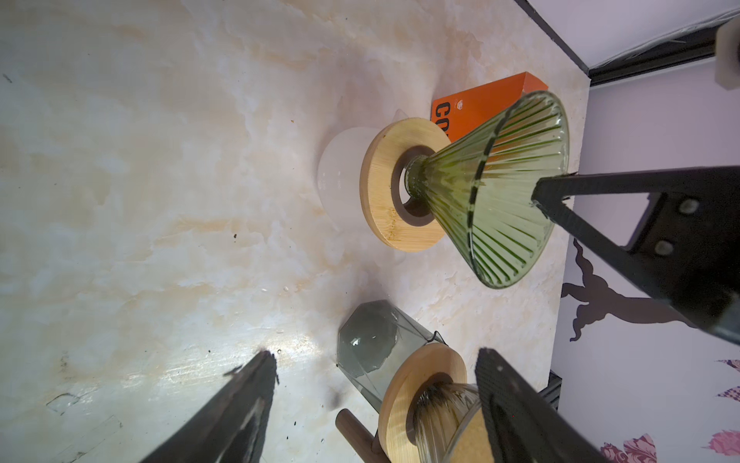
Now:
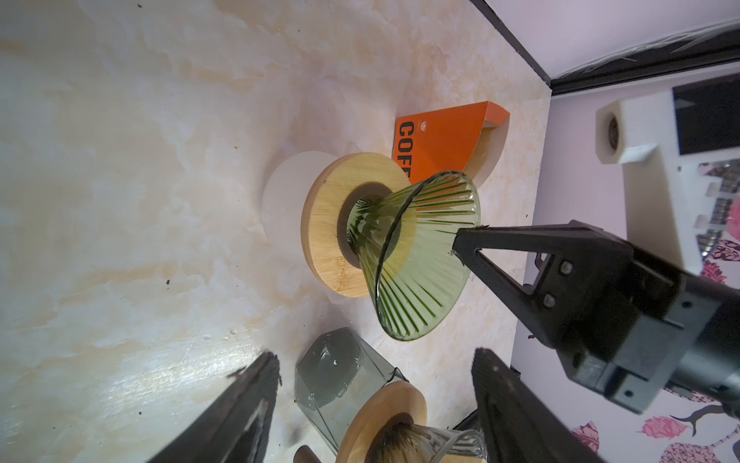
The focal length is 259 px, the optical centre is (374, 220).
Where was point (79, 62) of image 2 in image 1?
[178, 44]
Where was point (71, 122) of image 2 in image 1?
[171, 93]
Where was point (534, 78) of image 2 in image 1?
[571, 67]
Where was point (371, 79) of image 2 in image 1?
[409, 64]
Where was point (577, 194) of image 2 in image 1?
hidden
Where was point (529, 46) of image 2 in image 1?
[564, 35]
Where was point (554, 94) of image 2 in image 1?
[593, 84]
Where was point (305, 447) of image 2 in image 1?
[346, 410]
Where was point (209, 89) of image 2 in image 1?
[273, 69]
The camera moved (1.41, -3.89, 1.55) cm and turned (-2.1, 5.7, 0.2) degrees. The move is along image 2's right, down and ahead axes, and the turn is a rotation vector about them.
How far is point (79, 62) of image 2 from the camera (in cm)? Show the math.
Same point in image 1: (178, 44)
Lens distortion: small, but non-square pixels can throw off triangulation
Depth by eye: about 15.5 cm
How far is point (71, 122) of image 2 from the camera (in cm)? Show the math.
Same point in image 1: (171, 93)
Lens distortion: small, but non-square pixels can throw off triangulation
Depth by eye: about 15.6 cm
